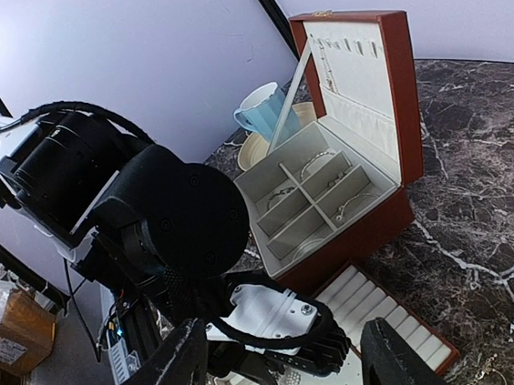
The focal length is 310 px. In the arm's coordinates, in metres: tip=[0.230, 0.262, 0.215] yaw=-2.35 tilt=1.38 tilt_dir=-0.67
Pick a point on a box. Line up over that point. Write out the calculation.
Box: at (326, 200)
Going straight down, the gripper lands: below the picture
Offset right in the picture ≈ -0.037 m
Offset up in the picture ≈ 0.251 m
Picture right, in the arm's axes = (cos(yaw), sin(yaw)) = (cos(-2.35), sin(-2.35)) = (-0.703, -0.711)
Picture up, in the arm's axes = (-sin(yaw), cos(yaw)) = (0.711, -0.703)
Move = offset right * picture right + offset up * picture up = -0.037 * (-0.703, -0.711) + 0.251 * (0.711, -0.703) = (0.204, -0.150) m
Goal = tip + move = (0.230, 0.262) + (0.204, -0.150) = (0.434, 0.112) m
Distance to move = sqrt(0.204^2 + (-0.150)^2) = 0.253 m
Lined up before the move (within 0.02 m)? 0.253 >= 0.02, so no
